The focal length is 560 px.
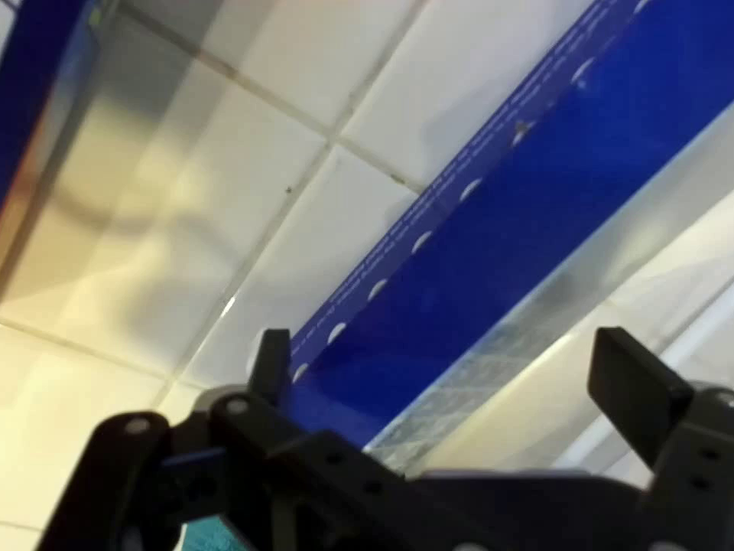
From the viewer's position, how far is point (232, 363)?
21.5 cm

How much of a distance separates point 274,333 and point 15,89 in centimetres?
8.2

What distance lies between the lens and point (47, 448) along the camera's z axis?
224 millimetres

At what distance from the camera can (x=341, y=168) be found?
17.5 cm

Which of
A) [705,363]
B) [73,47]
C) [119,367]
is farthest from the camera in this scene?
[705,363]

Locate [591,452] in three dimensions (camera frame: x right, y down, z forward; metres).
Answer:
(0.112, 0.089, 0.287)

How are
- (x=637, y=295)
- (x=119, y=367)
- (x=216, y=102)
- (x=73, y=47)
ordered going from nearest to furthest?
1. (x=73, y=47)
2. (x=216, y=102)
3. (x=119, y=367)
4. (x=637, y=295)

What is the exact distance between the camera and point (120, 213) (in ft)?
0.558

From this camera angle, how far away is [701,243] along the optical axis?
0.736 feet

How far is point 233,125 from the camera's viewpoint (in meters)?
0.161

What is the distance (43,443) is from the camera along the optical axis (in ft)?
0.727

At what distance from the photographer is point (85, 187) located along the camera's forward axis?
0.163m

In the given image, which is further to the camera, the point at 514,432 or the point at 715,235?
the point at 514,432

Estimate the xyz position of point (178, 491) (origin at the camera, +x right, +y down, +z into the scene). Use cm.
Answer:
(-3.7, 4.3, 10.9)

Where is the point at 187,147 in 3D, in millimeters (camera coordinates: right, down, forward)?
(-53, -38, 162)

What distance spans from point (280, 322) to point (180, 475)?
10.2cm

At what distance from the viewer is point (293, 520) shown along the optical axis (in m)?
0.096

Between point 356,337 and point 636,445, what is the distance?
3.06 inches

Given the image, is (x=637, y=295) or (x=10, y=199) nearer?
(x=10, y=199)

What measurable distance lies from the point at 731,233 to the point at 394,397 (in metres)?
0.155

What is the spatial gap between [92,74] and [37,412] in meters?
0.137

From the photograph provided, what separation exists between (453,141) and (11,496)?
23.6cm

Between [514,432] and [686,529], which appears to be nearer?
[686,529]
